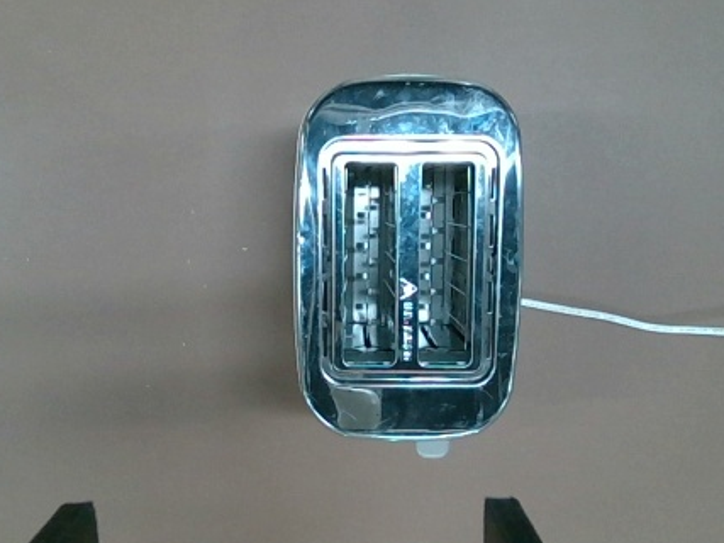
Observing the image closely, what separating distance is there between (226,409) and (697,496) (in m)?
0.47

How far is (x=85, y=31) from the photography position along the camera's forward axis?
0.59 m

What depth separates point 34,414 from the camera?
0.63 meters

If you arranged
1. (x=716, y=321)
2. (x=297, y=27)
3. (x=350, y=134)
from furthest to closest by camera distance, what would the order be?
(x=716, y=321) > (x=297, y=27) > (x=350, y=134)

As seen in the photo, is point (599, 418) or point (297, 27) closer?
point (297, 27)

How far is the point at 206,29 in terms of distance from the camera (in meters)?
0.60

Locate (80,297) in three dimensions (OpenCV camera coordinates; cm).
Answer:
(-27.2, 2.5, 62.0)

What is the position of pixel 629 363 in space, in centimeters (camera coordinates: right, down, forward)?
(25.8, 8.9, 64.2)

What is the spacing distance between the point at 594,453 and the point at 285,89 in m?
0.46

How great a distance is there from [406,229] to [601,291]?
0.28m

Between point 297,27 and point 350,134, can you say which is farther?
point 297,27

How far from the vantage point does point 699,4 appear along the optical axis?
1.984ft

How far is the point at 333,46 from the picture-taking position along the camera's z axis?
601 mm

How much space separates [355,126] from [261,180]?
0.670 feet

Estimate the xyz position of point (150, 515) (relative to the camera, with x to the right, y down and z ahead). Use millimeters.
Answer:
(-213, 244, 647)

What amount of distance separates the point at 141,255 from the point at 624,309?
1.523 feet

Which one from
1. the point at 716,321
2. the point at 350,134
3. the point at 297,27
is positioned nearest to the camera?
the point at 350,134

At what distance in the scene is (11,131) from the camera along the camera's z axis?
60.1 cm

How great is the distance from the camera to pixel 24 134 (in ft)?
1.97

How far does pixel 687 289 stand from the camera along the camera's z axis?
635 millimetres

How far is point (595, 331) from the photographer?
25.09 inches

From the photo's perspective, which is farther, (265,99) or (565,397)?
(565,397)

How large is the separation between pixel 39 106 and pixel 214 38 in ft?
0.58
